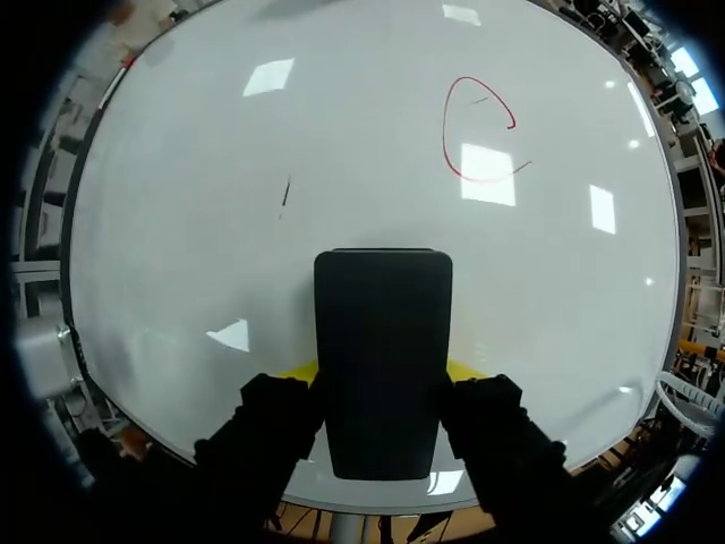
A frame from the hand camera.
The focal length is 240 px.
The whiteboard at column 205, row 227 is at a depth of 11.5 cm.
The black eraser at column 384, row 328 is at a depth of 7.9 cm.
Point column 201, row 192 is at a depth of 11.4 cm.
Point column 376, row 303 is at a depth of 7.8 cm.
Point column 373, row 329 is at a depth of 7.9 cm.
